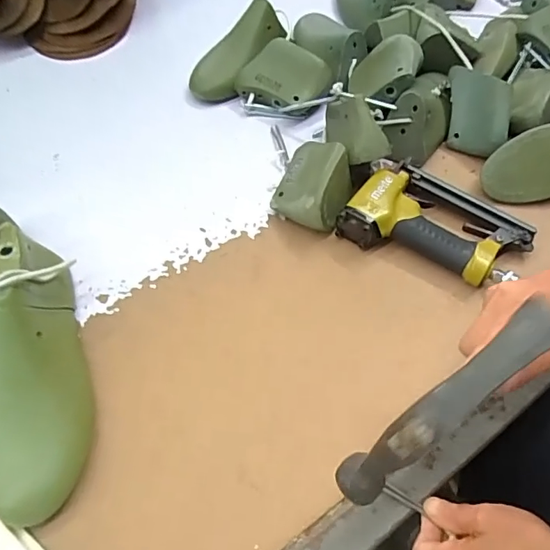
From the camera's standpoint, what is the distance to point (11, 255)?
46.0 centimetres

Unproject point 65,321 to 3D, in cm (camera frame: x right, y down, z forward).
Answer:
(-19.7, 4.5, 48.6)

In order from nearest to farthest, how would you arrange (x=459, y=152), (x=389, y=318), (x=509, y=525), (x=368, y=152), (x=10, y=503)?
(x=509, y=525) < (x=10, y=503) < (x=389, y=318) < (x=368, y=152) < (x=459, y=152)

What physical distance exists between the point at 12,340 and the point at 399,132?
1.557 ft

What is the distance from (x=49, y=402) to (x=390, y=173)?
1.364ft

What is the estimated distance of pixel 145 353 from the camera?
19.05 inches

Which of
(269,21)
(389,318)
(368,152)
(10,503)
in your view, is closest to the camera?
(10,503)

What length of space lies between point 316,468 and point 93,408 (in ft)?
0.67

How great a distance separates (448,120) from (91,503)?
596 millimetres

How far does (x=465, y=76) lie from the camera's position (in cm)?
59.4

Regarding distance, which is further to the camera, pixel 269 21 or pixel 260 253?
pixel 269 21

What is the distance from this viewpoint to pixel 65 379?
44.7 cm

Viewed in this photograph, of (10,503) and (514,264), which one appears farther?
(514,264)

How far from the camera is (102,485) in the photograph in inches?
16.46

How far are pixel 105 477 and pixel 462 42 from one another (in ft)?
2.27

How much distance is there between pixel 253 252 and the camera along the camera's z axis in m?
0.56

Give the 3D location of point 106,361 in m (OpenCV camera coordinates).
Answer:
(-0.157, 0.082, 0.478)

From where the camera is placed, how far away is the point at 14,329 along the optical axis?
42.7 cm

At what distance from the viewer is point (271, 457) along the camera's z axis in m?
0.43

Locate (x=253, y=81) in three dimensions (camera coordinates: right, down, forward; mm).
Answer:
(-27, -259, 656)

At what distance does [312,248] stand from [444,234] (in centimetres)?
14.7

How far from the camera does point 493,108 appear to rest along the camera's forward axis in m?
0.58

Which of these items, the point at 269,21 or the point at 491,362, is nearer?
the point at 491,362
